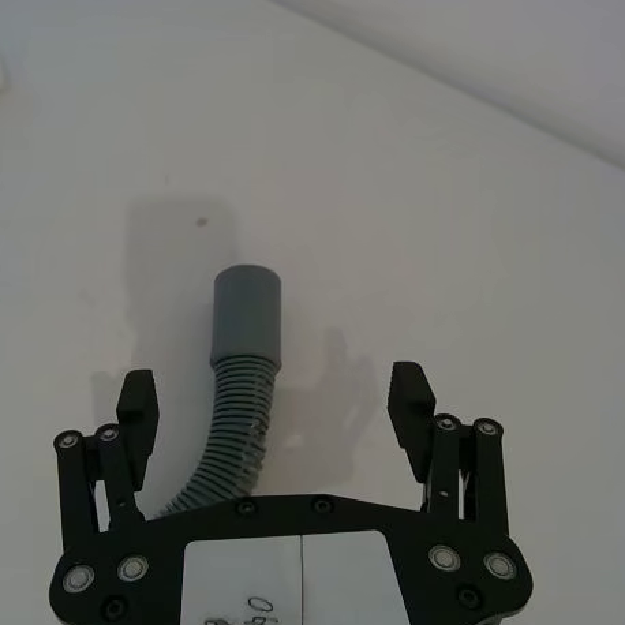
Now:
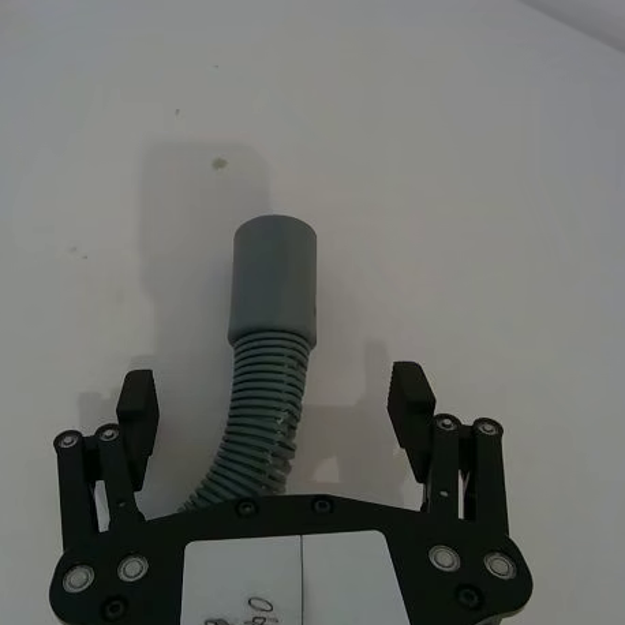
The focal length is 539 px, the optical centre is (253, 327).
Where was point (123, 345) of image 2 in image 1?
[120, 368]
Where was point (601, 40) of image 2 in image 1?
[512, 117]
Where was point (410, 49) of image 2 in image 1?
[356, 125]
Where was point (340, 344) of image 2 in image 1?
[298, 365]
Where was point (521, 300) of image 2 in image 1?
[447, 328]
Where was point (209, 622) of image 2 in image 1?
on the gripper
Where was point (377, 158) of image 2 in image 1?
[328, 214]
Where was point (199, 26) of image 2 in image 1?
[182, 107]
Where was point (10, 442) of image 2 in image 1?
[27, 448]
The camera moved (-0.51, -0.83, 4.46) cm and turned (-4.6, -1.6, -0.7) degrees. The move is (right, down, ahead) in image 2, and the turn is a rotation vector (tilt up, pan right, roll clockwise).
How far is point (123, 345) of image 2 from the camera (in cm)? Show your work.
Match in image 1: (120, 368)
Lens distortion: small
Corrected for the turn = (120, 368) rotated by (4.6, 1.6, 0.7) degrees = (136, 323)
Shift in y = 323 - 345 = -22 px
Pixels from centre = 323 - 327 = -4 px
Depth = (focal length * move down - pixels from centre * move ahead) / shift = (539 * (-0.83) - (-4) * 4.46) / (-22) = (-447.37 - (-17.84)) / (-22) = -429.53 / (-22) = 19.5 cm
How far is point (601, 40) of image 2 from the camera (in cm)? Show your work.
Match in image 1: (512, 117)
Lens distortion: small
Corrected for the turn = (512, 117) rotated by (4.6, 1.6, 0.7) degrees = (543, 65)
Shift in x = 543 - 601 = -58 px
Pixels from centre = 543 - 253 = 290 px
Depth = (focal length * move right - pixels from centre * move ahead) / shift = (539 * (-0.51) - 290 * 4.46) / (-58) = (-274.89 - 1293.4) / (-58) = -1568.29 / (-58) = 27.0 cm
